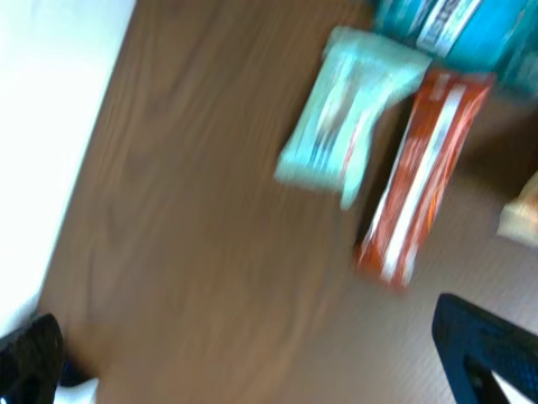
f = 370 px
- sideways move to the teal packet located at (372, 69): Right 11 centimetres
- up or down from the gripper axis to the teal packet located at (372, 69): Up
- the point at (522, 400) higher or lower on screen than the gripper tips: Lower
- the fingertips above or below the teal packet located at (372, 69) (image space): Below
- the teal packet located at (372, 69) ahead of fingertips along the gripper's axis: 24 centimetres
